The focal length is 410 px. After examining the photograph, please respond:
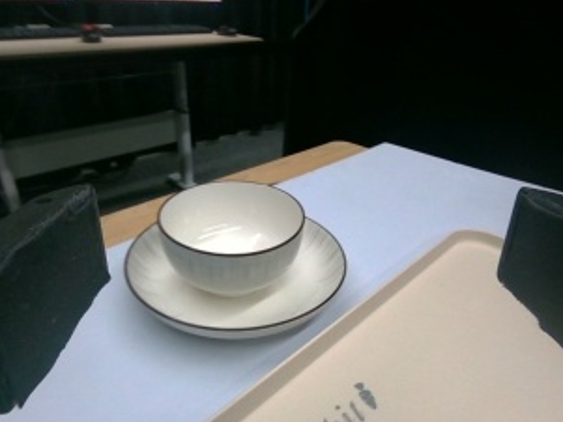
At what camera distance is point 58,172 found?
206.8cm

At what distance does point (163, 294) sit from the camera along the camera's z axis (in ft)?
1.074

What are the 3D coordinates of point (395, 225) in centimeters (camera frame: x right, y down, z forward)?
(13.0, 1.6, 46.6)

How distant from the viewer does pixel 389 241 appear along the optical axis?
43.2 centimetres

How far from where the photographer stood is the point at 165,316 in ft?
0.895

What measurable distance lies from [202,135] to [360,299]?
2485mm

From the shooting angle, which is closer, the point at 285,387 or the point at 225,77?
the point at 285,387

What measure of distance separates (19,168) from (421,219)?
1.595 meters

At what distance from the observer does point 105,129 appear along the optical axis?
5.614 ft

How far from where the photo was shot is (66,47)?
1.111 m

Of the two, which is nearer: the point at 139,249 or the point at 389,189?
the point at 139,249

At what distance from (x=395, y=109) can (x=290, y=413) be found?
89.9 cm

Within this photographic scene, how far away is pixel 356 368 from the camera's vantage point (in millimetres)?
277

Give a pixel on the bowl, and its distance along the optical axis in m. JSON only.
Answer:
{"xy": [229, 234], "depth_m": 0.373}

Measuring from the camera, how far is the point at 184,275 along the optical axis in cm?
30.0

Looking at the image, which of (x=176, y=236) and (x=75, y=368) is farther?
(x=176, y=236)

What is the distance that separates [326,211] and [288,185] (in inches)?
3.24

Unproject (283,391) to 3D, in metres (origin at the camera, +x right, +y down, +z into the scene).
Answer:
(0.001, 0.116, 0.259)
